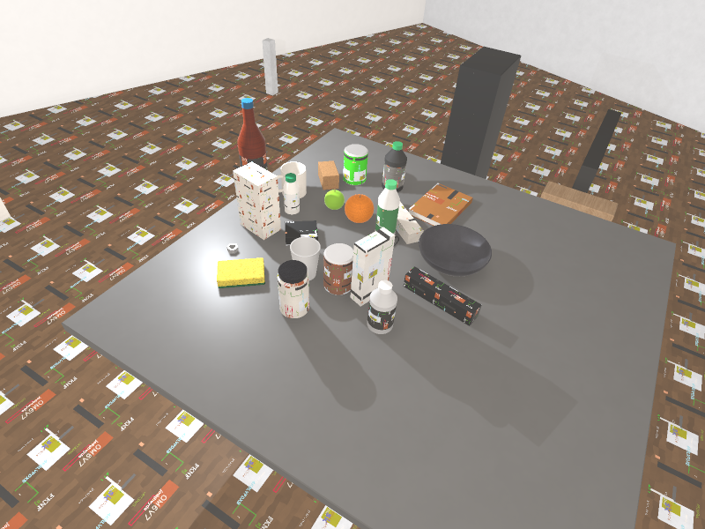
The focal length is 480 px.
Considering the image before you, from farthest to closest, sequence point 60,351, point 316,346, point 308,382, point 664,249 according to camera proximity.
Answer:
point 60,351, point 664,249, point 316,346, point 308,382

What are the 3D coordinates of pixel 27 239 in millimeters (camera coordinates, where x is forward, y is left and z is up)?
(2383, 1629, 126)

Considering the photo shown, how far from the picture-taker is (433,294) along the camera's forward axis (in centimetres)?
113.7

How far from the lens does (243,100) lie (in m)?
1.24

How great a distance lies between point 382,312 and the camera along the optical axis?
102.9 centimetres

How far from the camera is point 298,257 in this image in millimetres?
1127

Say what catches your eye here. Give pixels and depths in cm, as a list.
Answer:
- bottle [291,194]: 133.7 cm
- box [371,264]: 106.2 cm

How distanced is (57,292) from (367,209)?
161.7cm

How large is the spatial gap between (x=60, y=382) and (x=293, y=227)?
121.3 cm

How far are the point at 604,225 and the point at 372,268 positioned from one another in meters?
0.80

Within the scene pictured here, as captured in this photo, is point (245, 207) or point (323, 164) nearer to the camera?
point (245, 207)

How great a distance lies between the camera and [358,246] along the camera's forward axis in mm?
1030

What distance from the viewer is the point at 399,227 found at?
4.373ft

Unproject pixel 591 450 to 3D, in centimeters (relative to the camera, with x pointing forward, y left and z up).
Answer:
(90.3, -45.5, -35.3)

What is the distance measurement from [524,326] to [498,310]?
0.231ft

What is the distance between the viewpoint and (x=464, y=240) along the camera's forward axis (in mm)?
1305

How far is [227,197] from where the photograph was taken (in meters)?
2.72

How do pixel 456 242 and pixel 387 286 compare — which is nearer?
pixel 387 286
